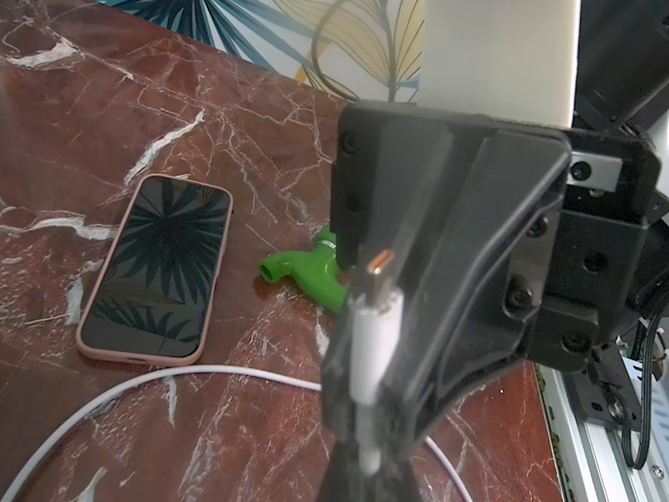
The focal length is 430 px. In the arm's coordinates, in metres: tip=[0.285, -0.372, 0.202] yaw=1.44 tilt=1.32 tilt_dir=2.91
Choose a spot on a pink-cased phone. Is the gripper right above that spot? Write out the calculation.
Pink-cased phone: at (93, 352)
Where the gripper would land: (366, 450)
Gap right in the image ≈ -0.109 m
Gap up in the image ≈ 0.100 m
Image right, in the arm's axes = (cos(yaw), sin(yaw)) = (cos(1.44), sin(1.44)) = (0.130, 0.991)
Image up, in the arm's axes = (-sin(yaw), cos(yaw)) = (-0.991, 0.130)
Move = gap right · image right + gap up · image up = -0.109 · (0.130, 0.991) + 0.100 · (-0.991, 0.130) = (-0.113, -0.095) m
New position = tip + move = (0.285, -0.372) + (-0.113, -0.095) = (0.172, -0.467) m
Distance to move = √((-0.113)² + (-0.095)²) = 0.148 m
Lined up (within 0.02 m)? 0.148 ≥ 0.02, so no
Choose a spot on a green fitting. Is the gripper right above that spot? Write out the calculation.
Green fitting: at (313, 270)
Where the gripper would land: (366, 450)
Gap right in the image ≈ 0.016 m, after correcting for the viewing angle (in raw pixels, the point is left of the landing spot)
Gap up in the image ≈ 0.184 m
Image right, in the arm's axes = (cos(yaw), sin(yaw)) = (cos(1.44), sin(1.44)) = (0.130, 0.991)
Image up, in the arm's axes = (-sin(yaw), cos(yaw)) = (-0.991, 0.130)
Move = gap right · image right + gap up · image up = 0.016 · (0.130, 0.991) + 0.184 · (-0.991, 0.130) = (-0.180, 0.040) m
New position = tip + move = (0.285, -0.372) + (-0.180, 0.040) = (0.105, -0.332) m
Distance to move = √((-0.180)² + 0.040²) = 0.184 m
Lined up (within 0.02 m)? 0.184 ≥ 0.02, so no
